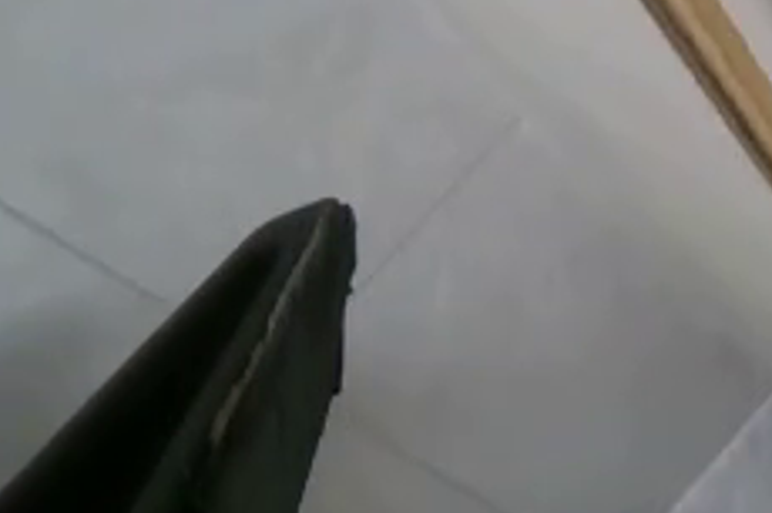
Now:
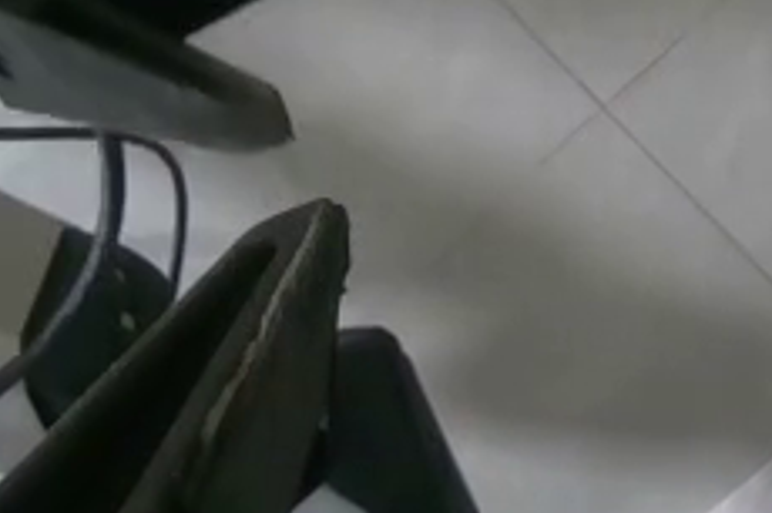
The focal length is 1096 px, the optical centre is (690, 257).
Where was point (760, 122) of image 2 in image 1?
[457, 356]
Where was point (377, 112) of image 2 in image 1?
[20, 415]
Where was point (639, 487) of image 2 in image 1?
out of view
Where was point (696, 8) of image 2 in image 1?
[371, 258]
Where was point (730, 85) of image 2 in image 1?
[419, 326]
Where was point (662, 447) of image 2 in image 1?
out of view
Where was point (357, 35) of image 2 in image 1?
out of view
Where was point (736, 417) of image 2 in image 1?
out of view
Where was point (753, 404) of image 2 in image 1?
out of view
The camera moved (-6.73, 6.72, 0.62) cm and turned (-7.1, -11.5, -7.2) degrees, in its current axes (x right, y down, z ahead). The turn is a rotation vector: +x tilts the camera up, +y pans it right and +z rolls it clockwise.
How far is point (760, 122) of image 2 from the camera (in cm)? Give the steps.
In image 1: (457, 356)
Lens distortion: small
With the camera's turn undone = (457, 356) rotated by (7.1, 11.5, 7.2) degrees = (679, 204)
Disparity in y = 204 − 122 = 82 px
Pixels from centre = 204 − 257 = -53 px
Depth = (focal length × move down − pixels from centre × move ahead) / disparity = (1096 × 6.72 − (-53) × 0.62) / 82 = (7365.12 − (-32.86)) / 82 = 7397.98 / 82 = 90.2 cm
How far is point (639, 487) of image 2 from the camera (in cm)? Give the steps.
In image 1: out of view, so can't triangulate
Depth by eye ≈ 110.5 cm
